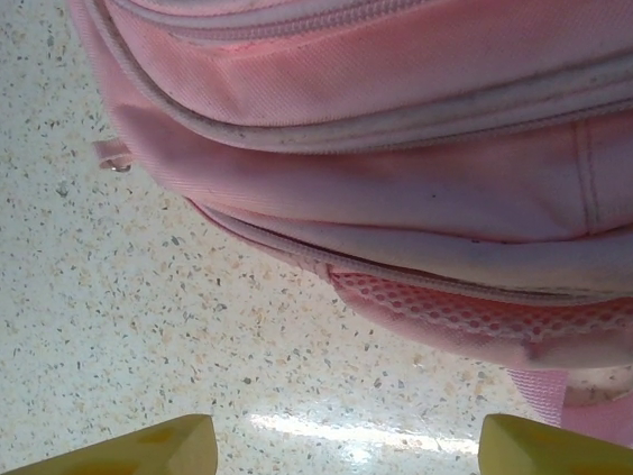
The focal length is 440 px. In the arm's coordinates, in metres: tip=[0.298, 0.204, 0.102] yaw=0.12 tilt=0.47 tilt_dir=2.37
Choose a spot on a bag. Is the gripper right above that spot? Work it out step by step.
Bag: at (477, 165)
Spot straight below the gripper: (412, 336)
Error right in the picture ≈ 0.025 m
Error up in the picture ≈ 0.059 m
Picture right, in the arm's axes = (cos(yaw), sin(yaw)) = (cos(0.12), sin(0.12)) = (0.993, 0.120)
Picture up, in the arm's axes = (-sin(yaw), cos(yaw)) = (-0.120, 0.993)
Move = error right × picture right + error up × picture up = 0.025 × (0.993, 0.120) + 0.059 × (-0.120, 0.993) = (0.018, 0.062) m
New position = tip + move = (0.298, 0.204) + (0.018, 0.062) = (0.316, 0.266) m
Distance to move = √(0.018² + 0.062²) = 0.065 m
Lined up (within 0.02 m)? 0.065 ≥ 0.02, so no
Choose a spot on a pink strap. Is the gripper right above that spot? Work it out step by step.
Pink strap: at (626, 420)
Spot straight below the gripper: (412, 336)
Error right in the picture ≈ 0.078 m
Error up in the picture ≈ -0.027 m
Picture right, in the arm's axes = (cos(yaw), sin(yaw)) = (cos(0.12), sin(0.12)) = (0.993, 0.120)
Picture up, in the arm's axes = (-sin(yaw), cos(yaw)) = (-0.120, 0.993)
Move = error right × picture right + error up × picture up = 0.078 × (0.993, 0.120) + (-0.027) × (-0.120, 0.993) = (0.081, -0.017) m
New position = tip + move = (0.298, 0.204) + (0.081, -0.017) = (0.379, 0.187) m
Distance to move = √(0.081² + (-0.017)²) = 0.083 m
Lined up (within 0.02 m)? 0.083 ≥ 0.02, so no
